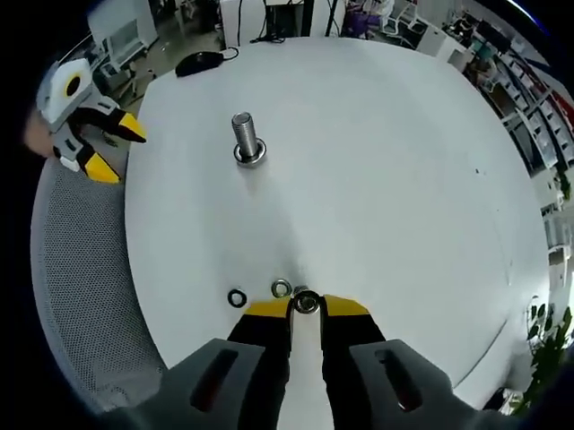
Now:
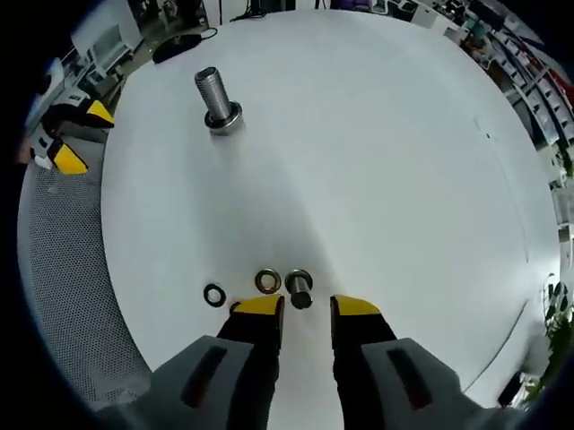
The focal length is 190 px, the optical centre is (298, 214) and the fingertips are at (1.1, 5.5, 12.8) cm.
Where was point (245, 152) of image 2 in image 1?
[267, 184]
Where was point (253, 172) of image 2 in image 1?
[273, 203]
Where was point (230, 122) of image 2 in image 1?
[256, 159]
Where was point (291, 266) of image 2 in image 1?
[300, 279]
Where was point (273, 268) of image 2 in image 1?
[286, 279]
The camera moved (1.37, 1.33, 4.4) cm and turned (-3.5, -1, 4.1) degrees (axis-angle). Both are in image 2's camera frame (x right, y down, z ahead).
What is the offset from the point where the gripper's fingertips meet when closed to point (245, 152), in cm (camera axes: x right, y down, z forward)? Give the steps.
Match in image 1: (267, 184)
Lens distortion: too large to triangulate
Estimated depth ≈ 15.6 cm
Right of the camera ≈ -4.7 cm
Down from the camera ≈ -5.4 cm
From the fingertips = (right, down, depth) − fingertips = (-4.7, -5.4, 15.6) − (1.1, 5.5, 12.8) = (-5.8, -10.9, 2.8) cm
Between the fingers? no
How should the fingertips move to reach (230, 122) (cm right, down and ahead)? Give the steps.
Match in image 1: (256, 159)
Lens distortion: too large to triangulate
Estimated depth ≈ 14.4 cm
Right of the camera ≈ -6.0 cm
Down from the camera ≈ -8.0 cm
From the fingertips = (right, down, depth) − fingertips = (-6.0, -8.0, 14.4) − (1.1, 5.5, 12.8) = (-7.1, -13.5, 1.6) cm
Between the fingers? no
